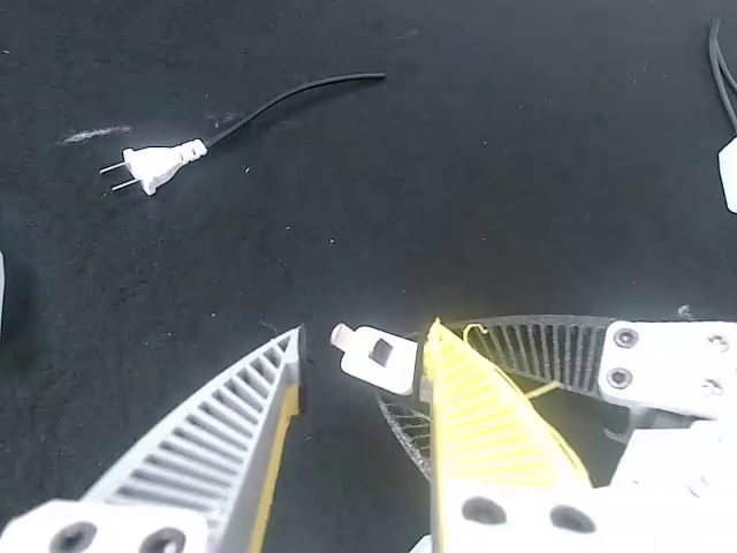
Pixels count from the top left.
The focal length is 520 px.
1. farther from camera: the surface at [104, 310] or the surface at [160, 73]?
surface at [160, 73]
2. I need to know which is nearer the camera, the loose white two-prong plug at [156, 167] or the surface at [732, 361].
surface at [732, 361]
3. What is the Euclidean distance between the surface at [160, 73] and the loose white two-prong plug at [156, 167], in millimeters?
79
